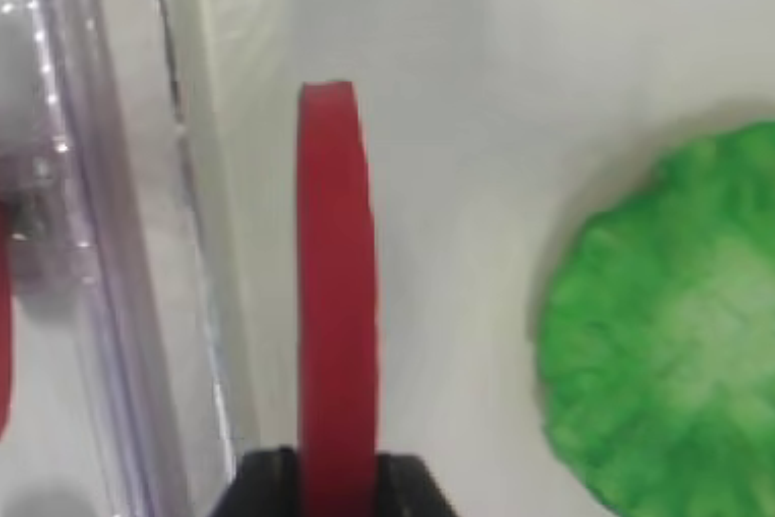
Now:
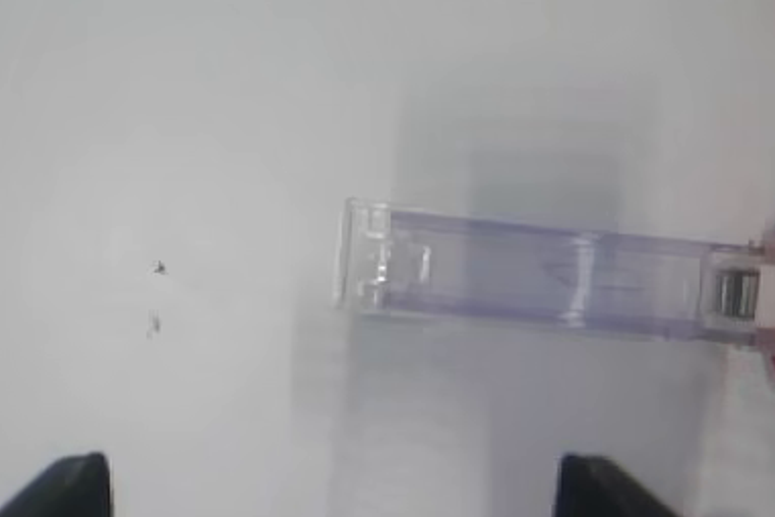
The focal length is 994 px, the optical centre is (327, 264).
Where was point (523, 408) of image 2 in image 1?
out of view
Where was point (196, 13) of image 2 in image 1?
out of view
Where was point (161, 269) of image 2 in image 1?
out of view
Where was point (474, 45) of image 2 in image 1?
out of view
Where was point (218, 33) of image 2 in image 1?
out of view
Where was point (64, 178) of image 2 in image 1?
out of view
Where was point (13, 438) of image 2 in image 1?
out of view
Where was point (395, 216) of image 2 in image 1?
out of view
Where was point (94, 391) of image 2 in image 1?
out of view
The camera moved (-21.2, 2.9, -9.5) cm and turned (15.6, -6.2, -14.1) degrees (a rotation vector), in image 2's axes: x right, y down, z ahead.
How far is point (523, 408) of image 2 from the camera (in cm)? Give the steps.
Match in image 1: out of view, so can't triangulate
Depth: about 34.8 cm
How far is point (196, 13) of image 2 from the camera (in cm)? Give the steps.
Match in image 1: out of view, so can't triangulate
Depth: about 33.9 cm
